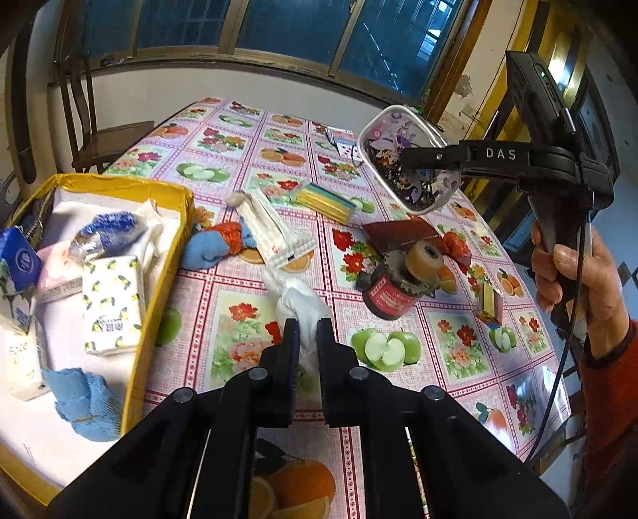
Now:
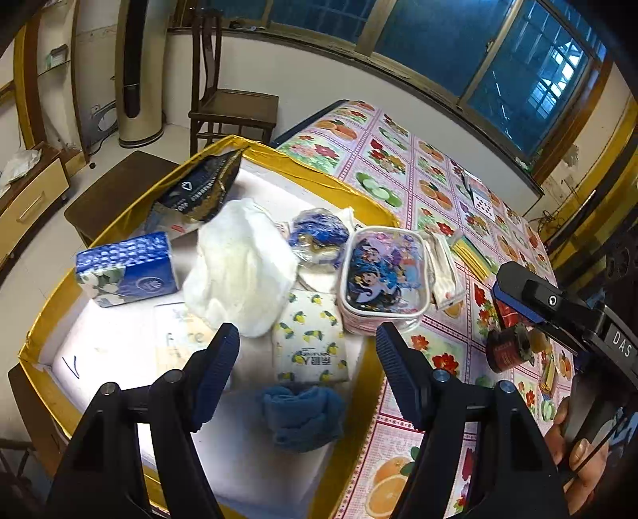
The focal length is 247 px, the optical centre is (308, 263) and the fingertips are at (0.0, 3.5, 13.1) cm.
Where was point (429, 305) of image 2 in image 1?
[251, 267]
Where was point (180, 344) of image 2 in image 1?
[16, 354]
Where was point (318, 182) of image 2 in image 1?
[117, 187]
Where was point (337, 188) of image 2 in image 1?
[131, 186]
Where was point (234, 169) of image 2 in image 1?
[49, 206]
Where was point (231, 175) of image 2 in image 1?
[46, 212]
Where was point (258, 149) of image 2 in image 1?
[73, 178]
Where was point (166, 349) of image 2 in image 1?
[10, 359]
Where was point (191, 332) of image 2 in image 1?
[21, 343]
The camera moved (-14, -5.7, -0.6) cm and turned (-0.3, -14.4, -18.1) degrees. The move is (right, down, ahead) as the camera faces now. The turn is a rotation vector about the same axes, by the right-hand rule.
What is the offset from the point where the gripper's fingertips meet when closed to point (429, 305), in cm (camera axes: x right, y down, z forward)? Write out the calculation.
In image 1: (251, 267)
Lens distortion: too large to triangulate
Depth by eye ≈ 28.2 cm
Right of the camera ≈ 15.4 cm
Down from the camera ≈ 5.3 cm
Offset = (right, down, depth) − fingertips = (15.4, 5.3, 28.2) − (0.0, 3.5, 13.1) = (15.4, 1.8, 15.1) cm
Between the fingers? no
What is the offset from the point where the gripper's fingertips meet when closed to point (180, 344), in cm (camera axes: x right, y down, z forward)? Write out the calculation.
In image 1: (16, 354)
Lens distortion: too large to triangulate
Depth by eye ≈ 15.1 cm
Right of the camera ≈ -9.1 cm
Down from the camera ≈ 5.8 cm
Offset = (right, down, depth) − fingertips = (-9.1, 5.8, 15.1) − (0.0, 3.5, 13.1) = (-9.1, 2.3, 2.0) cm
Between the fingers? no
